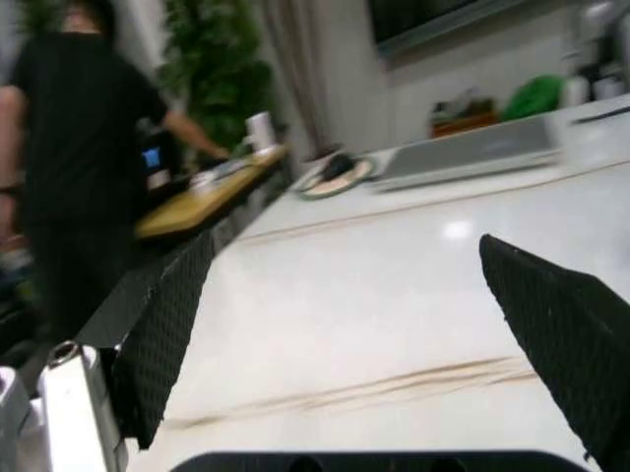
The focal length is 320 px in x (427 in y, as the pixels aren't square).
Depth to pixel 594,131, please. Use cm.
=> 53.6cm.
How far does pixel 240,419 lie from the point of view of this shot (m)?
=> 0.332m.
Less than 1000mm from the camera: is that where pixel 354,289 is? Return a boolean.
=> True
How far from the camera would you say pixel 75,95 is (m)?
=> 1.156m.
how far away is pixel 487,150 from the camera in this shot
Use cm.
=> 58.0cm.
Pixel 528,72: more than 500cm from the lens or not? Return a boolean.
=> False
